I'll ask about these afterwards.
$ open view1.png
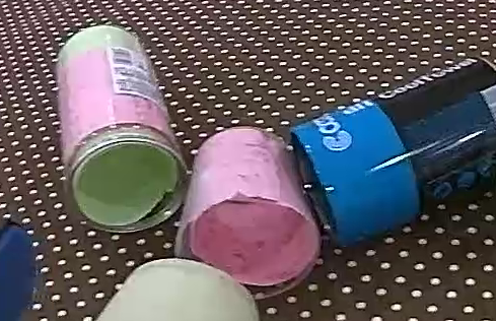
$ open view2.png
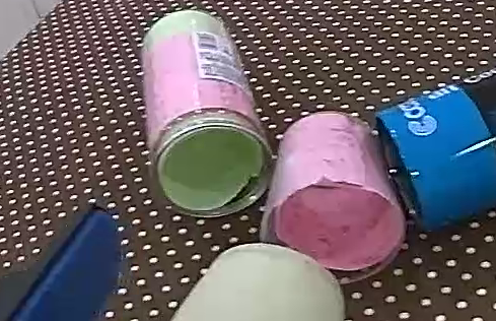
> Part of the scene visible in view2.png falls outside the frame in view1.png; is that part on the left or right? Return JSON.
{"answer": "left"}
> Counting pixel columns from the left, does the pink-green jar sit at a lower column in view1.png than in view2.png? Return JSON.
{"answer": "yes"}
